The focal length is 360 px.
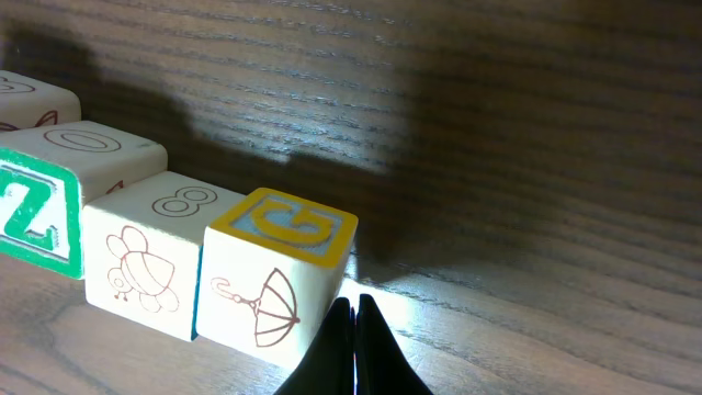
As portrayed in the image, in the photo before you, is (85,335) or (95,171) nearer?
(95,171)

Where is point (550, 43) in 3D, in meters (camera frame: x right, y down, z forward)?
(0.044, -0.034, 0.078)

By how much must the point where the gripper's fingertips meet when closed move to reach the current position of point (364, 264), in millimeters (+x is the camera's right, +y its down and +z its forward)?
(5, -15, 10)

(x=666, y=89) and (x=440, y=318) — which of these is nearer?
(x=666, y=89)

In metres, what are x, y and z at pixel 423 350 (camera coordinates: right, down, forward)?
(0.024, 0.048, 0.110)

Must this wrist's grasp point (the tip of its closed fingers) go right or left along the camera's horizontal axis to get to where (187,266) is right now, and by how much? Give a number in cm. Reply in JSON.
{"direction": "left", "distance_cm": 3.6}

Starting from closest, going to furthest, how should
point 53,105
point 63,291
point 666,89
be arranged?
point 666,89 → point 53,105 → point 63,291

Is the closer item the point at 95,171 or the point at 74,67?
the point at 95,171

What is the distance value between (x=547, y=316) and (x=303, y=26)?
10.1 centimetres

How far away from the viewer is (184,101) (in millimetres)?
100

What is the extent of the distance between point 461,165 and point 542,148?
0.062 ft

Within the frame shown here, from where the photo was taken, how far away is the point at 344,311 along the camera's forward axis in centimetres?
8.2

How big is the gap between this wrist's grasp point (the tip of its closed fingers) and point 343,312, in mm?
16

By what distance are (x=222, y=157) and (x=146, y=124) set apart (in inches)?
1.00

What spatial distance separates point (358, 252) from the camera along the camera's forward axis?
104 millimetres

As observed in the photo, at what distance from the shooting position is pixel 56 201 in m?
0.082

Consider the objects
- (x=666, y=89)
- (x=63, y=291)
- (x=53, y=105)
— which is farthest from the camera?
(x=63, y=291)

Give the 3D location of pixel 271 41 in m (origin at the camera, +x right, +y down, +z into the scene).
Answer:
(-0.019, -0.039, 0.090)

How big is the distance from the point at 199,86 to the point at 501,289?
10.1 centimetres

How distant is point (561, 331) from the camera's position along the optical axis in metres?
0.099

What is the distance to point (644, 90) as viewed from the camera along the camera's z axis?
77 millimetres

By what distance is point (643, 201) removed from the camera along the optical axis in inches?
3.30

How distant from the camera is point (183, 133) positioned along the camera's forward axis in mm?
103

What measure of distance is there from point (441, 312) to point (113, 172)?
3.77 inches

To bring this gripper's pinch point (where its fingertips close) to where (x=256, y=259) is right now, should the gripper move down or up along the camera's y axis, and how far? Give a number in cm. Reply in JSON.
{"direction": "up", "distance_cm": 2.1}

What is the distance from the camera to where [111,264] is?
0.085 metres
